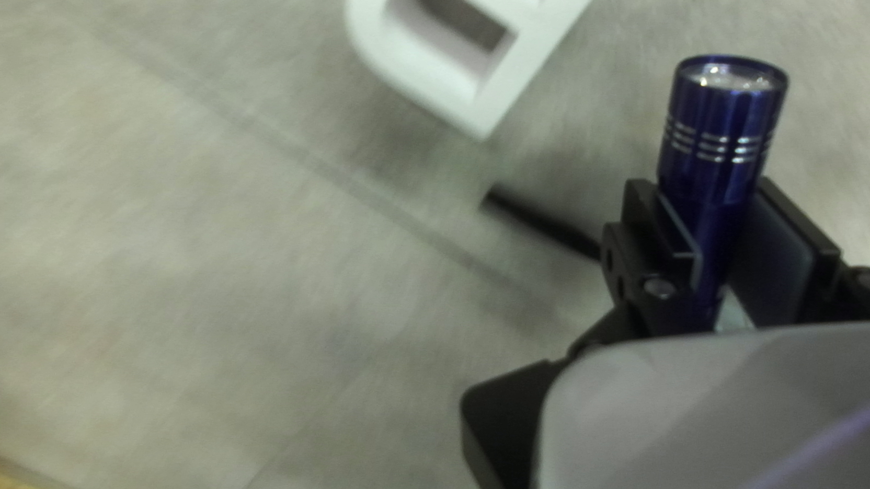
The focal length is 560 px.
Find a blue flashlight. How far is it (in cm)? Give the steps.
Location: (730, 88)
Endpoints: (657, 175), (749, 201)
Apparent size = sqrt((749 - 657)**2 + (201 - 175)**2) = 96 px
Real size ~ 2.3 cm
Depth = focal length * real size / apparent size = 560 * 2.3 / 96 = 13.4 cm
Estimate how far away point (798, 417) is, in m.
0.07
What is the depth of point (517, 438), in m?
0.09
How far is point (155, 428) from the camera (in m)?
0.31
